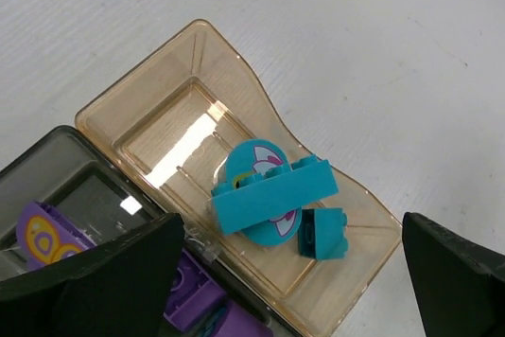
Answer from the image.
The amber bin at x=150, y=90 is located four inches from the end effector's fingertips.
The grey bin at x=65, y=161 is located five inches from the end effector's fingertips.
